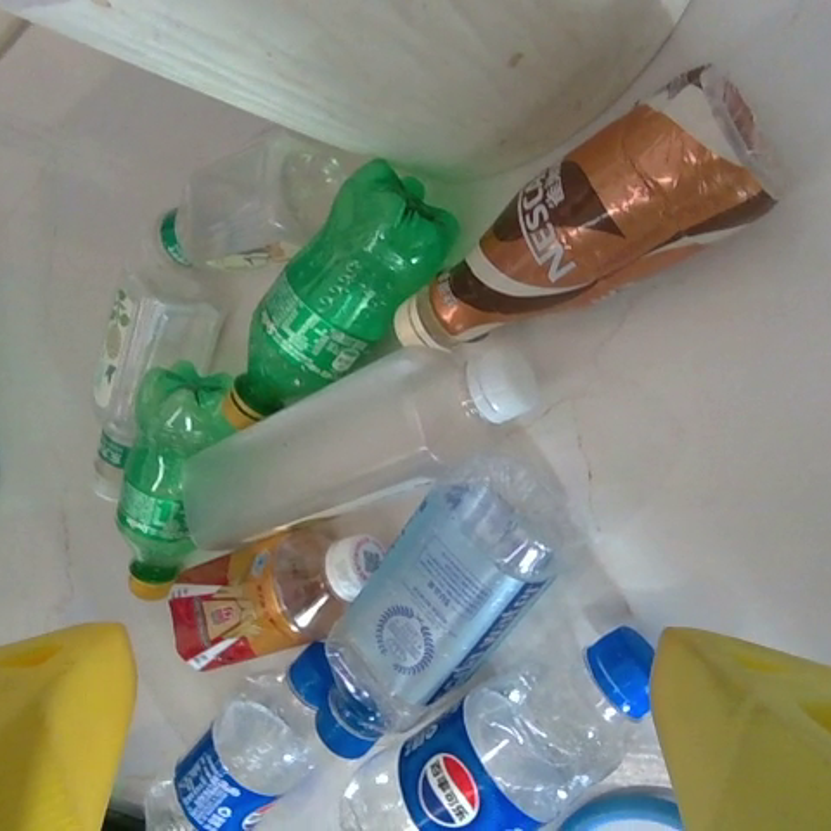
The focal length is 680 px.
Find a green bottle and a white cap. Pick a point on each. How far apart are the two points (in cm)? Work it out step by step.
Green bottle: at (177, 405), depth ≈ 38.9 cm
White cap: at (501, 380), depth ≈ 27.7 cm
Gap across the image ≈ 16.6 cm
Depth gap = 38.9 - 27.7 = 11.2 cm
Distance = √(gap across the image² + depth gap²) = √(16.6² + 11.2²) = 20.0 cm
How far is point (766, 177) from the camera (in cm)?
22.1
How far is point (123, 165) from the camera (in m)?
0.541
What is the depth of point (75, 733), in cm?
7.8
